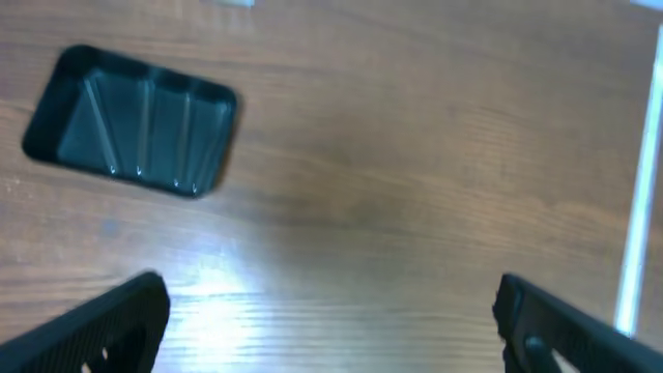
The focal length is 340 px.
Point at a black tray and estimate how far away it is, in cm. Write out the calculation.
Location: (132, 122)
Edges: (116, 177), (147, 64)
Apparent span = √((147 − 116)² + (177 − 64)²) = 117 px
True span ≈ 13.3 cm
Distance = focal length × true span / apparent span = 340 × 13.3 / 117 = 38.6 cm
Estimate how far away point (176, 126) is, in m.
0.40
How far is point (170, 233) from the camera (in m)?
0.38
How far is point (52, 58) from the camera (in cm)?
38.9
